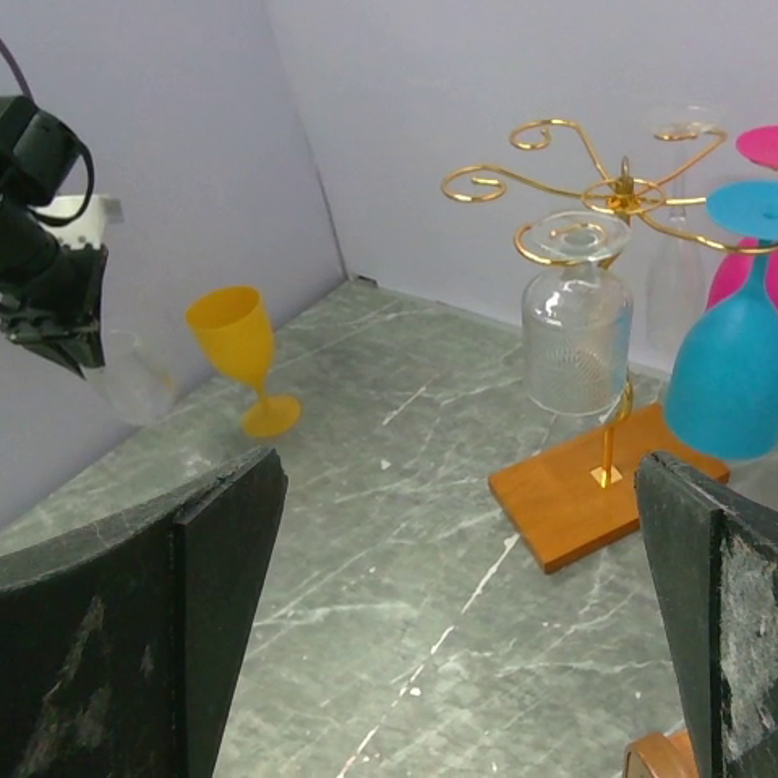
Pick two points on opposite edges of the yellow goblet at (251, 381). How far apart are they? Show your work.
Real span ≈ 18.4 cm
Edges: (217, 290), (272, 435)
Span in the image = √((272 - 217)² + (435 - 290)²) = 155 px
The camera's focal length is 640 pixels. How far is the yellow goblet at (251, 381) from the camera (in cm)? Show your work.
Distance from the camera = focal length × real span / span in the image = 640 × 18.4 / 155 = 76.0 cm
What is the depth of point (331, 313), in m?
0.96
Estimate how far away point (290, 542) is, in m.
0.65
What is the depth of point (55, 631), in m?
0.07
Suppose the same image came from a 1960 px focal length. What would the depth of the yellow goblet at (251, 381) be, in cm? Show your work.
Distance from the camera = focal length × real span / span in the image = 1960 × 18.4 / 155 = 232.7 cm
